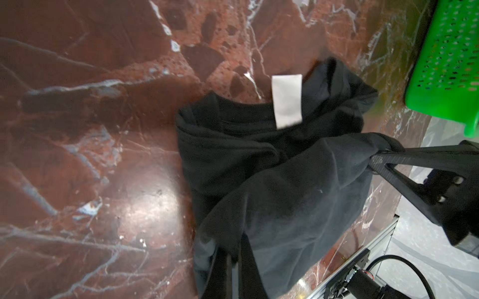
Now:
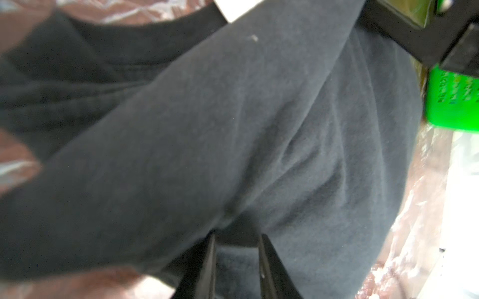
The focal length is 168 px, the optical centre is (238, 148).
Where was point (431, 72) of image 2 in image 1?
[419, 58]
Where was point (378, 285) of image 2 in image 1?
hidden
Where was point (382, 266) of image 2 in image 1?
hidden
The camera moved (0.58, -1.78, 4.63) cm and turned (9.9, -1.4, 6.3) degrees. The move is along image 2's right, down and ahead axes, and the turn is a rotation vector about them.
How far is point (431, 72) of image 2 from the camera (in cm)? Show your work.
In image 1: (419, 58)
Lens distortion: small, but non-square pixels can throw off triangulation
Depth: about 26.4 cm
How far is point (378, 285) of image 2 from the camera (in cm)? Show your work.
In image 1: hidden, so can't triangulate
Depth: about 25.1 cm
